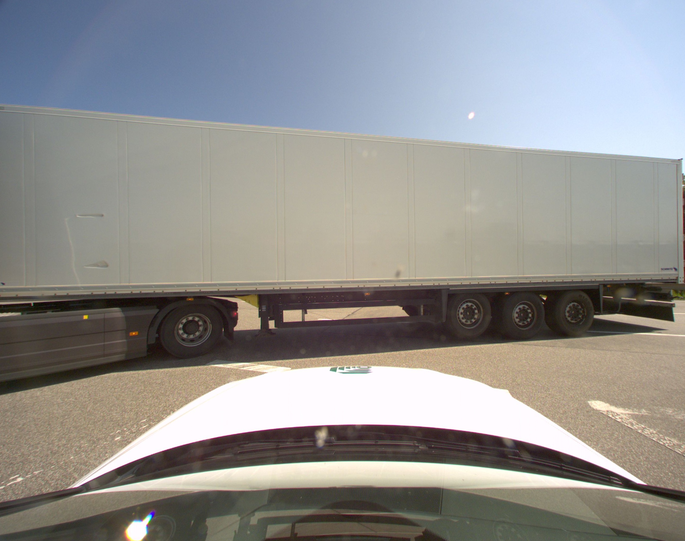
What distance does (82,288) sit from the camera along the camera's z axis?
4106mm

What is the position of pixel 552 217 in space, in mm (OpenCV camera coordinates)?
(4429, -1096, 5530)

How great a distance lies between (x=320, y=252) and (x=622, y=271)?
6.83 metres

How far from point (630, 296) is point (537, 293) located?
3382mm

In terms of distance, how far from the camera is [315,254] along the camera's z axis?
4756 millimetres

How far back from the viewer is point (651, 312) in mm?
6664

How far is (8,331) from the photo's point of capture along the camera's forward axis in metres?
3.46

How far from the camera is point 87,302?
560cm

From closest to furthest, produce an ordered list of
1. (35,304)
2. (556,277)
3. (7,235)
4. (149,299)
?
1. (7,235)
2. (35,304)
3. (556,277)
4. (149,299)

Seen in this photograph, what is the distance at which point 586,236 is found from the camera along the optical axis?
18.6 feet

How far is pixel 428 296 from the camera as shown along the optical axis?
5.46m

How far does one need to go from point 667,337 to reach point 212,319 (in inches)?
366

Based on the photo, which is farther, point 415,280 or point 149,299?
point 149,299

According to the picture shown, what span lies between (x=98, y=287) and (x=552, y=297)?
347 inches

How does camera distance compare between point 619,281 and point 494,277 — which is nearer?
point 494,277

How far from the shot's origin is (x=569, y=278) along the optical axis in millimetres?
5636

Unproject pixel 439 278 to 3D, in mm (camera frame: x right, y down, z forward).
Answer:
(1828, 181, 5061)

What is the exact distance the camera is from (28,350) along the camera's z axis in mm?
3523

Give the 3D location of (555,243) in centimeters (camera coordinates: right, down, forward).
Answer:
(451, -54, 555)

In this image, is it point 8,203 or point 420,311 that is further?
point 420,311

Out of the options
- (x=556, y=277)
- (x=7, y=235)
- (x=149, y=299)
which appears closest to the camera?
(x=7, y=235)

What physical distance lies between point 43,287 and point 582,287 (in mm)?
10177

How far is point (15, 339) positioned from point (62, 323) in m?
0.47
